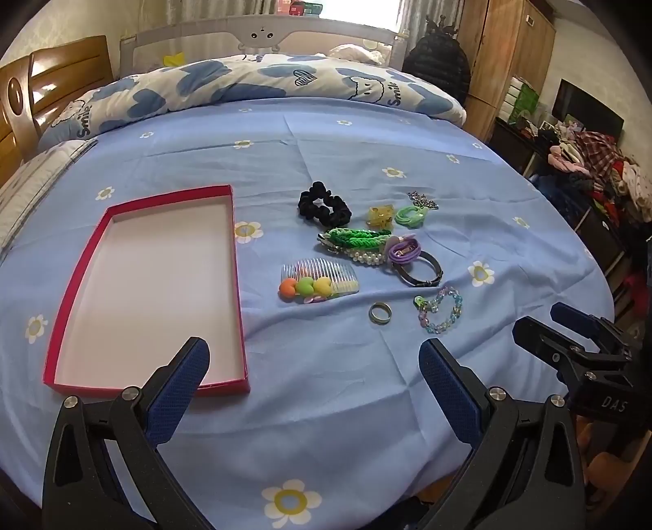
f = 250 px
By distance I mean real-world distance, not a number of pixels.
The segment joining point (423, 396) and point (314, 473) has a length of 11.0 cm.
Depth-wise, of point (349, 274) and point (153, 368), the nearer is point (153, 368).
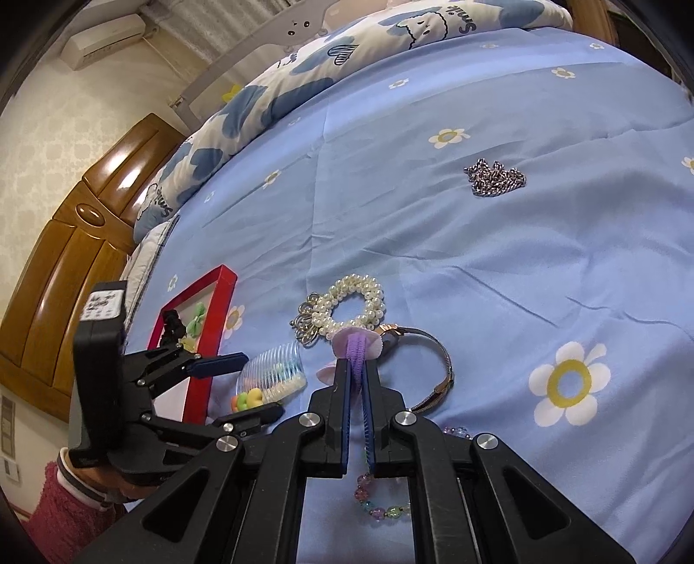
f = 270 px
The segment joining point (206, 216) and point (300, 131) has a length of 31.0 cm.
Depth-wise, of point (469, 437) and point (206, 216), the nearer is point (469, 437).
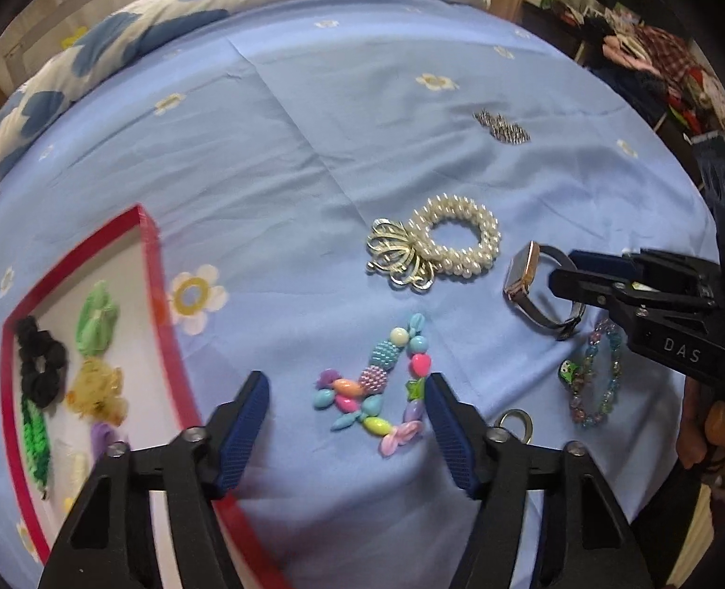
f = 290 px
The segment joining point (275, 243) and point (212, 368) has a length of 8.2 cm.
Depth-wise, of point (212, 368) and point (297, 498), the nearer is point (297, 498).
